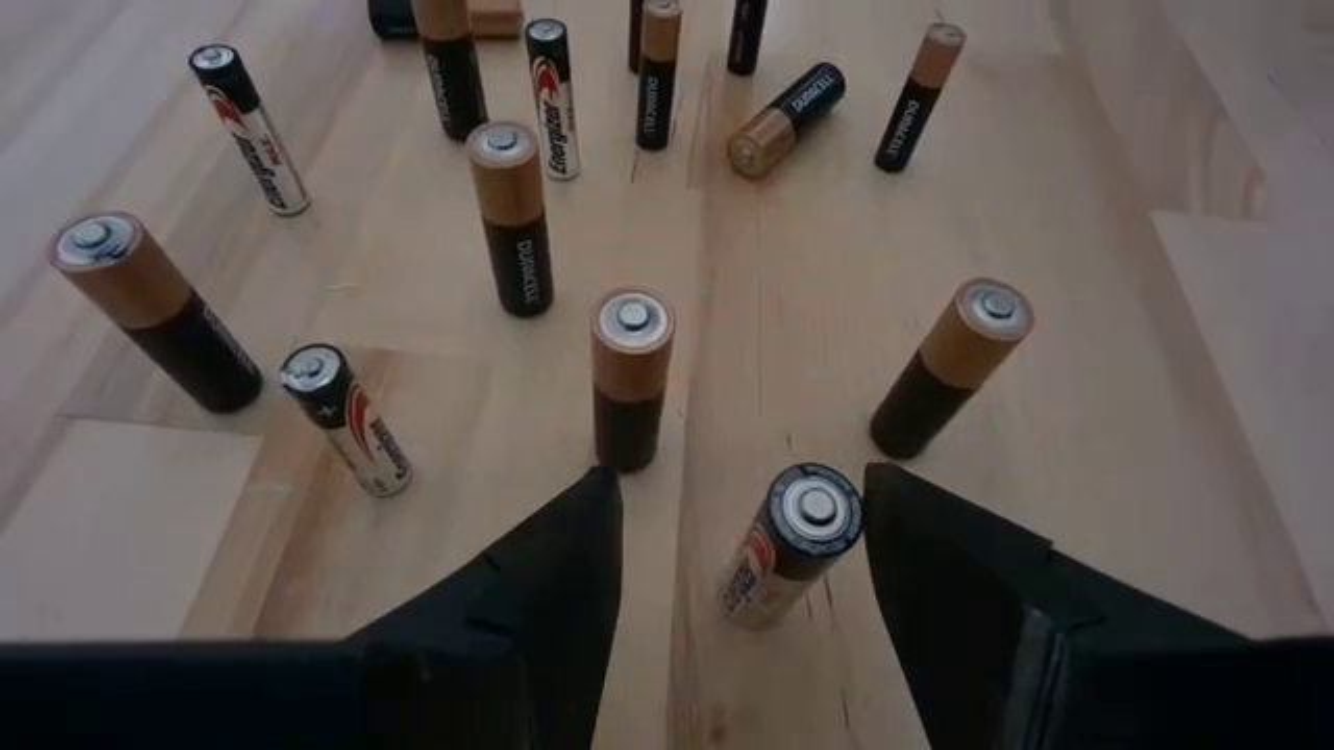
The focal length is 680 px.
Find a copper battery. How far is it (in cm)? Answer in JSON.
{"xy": [984, 323], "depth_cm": 11.8}
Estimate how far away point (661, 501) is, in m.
0.148
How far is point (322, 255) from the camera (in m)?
0.178
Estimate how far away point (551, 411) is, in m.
0.158
